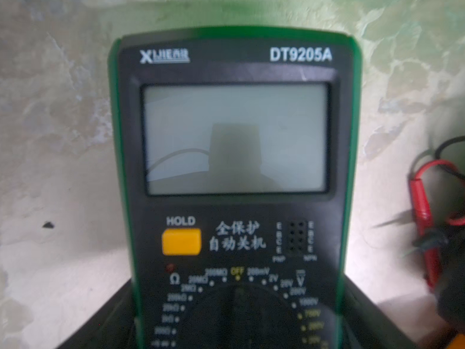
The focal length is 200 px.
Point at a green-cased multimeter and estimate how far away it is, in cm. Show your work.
Position in the image: (234, 104)
Edge pixels: (120, 187), (352, 187)
Apparent size = 352 - 120 = 232 px
Physical size ~ 7.8 cm
Depth = focal length * physical size / apparent size = 200 * 7.8 / 232 = 6.7 cm
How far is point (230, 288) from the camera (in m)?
0.068
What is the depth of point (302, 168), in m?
0.067
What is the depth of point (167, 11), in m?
0.101
